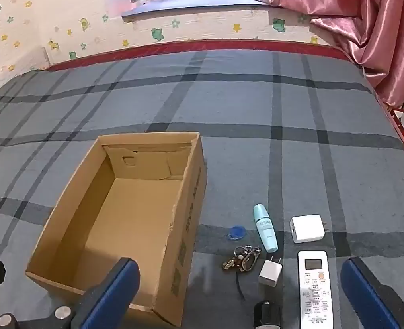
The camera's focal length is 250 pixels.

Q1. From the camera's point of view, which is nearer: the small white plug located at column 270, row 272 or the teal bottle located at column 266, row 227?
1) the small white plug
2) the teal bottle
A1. 1) the small white plug

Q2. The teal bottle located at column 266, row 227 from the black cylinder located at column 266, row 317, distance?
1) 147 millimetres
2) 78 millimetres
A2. 1) 147 millimetres

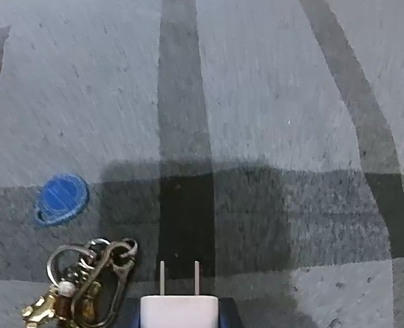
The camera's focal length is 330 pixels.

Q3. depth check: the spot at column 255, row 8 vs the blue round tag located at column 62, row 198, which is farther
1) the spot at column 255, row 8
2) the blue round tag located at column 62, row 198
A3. 1) the spot at column 255, row 8

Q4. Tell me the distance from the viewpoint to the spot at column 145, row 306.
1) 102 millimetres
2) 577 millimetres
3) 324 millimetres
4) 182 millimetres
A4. 1) 102 millimetres

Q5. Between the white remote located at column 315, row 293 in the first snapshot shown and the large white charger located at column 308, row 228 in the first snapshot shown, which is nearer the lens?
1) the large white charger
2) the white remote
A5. 2) the white remote

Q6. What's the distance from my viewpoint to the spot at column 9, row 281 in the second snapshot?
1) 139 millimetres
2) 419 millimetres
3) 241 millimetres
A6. 1) 139 millimetres

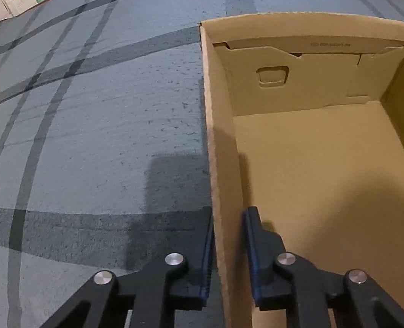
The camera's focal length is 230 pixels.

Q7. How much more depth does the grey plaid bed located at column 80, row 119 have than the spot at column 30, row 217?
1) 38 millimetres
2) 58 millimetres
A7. 2) 58 millimetres

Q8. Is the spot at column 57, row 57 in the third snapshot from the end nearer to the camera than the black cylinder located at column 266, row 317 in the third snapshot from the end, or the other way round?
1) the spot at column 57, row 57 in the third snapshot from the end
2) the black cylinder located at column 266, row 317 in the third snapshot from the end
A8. 2) the black cylinder located at column 266, row 317 in the third snapshot from the end

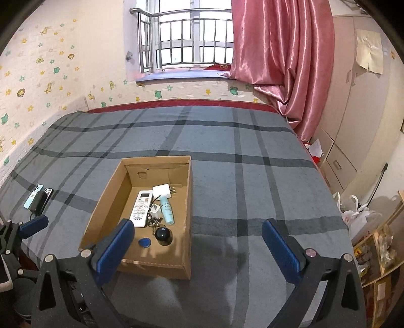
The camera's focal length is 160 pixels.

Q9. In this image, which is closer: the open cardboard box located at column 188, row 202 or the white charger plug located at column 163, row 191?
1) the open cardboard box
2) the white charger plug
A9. 1) the open cardboard box

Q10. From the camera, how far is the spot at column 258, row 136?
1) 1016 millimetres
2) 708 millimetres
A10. 2) 708 millimetres

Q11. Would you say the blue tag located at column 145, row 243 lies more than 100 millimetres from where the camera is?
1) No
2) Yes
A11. 2) Yes

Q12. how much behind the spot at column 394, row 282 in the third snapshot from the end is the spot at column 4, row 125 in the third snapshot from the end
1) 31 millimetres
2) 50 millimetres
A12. 2) 50 millimetres

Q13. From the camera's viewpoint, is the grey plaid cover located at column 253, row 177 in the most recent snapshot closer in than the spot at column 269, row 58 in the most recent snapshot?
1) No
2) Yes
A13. 2) Yes

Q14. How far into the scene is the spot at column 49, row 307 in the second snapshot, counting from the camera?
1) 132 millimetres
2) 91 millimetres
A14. 1) 132 millimetres

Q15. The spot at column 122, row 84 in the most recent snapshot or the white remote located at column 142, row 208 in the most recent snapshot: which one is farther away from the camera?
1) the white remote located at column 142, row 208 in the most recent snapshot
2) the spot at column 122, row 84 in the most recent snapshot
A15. 2) the spot at column 122, row 84 in the most recent snapshot

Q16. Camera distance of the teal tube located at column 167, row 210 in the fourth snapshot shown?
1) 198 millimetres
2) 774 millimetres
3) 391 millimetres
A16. 3) 391 millimetres

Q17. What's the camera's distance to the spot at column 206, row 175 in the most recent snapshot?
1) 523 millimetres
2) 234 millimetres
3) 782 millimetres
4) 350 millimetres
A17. 1) 523 millimetres

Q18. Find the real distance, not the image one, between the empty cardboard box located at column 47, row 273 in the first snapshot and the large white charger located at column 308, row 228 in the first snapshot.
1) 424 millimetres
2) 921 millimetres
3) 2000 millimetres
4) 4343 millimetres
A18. 1) 424 millimetres

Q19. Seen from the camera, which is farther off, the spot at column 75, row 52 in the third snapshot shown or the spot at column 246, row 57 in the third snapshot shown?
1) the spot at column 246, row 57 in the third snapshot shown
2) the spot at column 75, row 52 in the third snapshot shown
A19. 2) the spot at column 75, row 52 in the third snapshot shown

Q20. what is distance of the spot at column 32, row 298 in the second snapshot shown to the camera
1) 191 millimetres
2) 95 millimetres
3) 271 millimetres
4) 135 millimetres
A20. 4) 135 millimetres

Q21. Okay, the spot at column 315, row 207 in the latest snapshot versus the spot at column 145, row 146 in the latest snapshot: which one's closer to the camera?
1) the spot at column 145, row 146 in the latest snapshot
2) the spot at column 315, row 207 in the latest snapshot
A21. 2) the spot at column 315, row 207 in the latest snapshot

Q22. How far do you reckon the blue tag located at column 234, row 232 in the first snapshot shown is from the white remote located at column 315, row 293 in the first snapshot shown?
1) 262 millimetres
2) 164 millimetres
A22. 2) 164 millimetres

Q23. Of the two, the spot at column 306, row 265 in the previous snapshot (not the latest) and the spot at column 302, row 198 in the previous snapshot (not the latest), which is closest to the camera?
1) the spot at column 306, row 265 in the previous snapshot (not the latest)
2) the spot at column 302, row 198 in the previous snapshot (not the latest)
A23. 1) the spot at column 306, row 265 in the previous snapshot (not the latest)

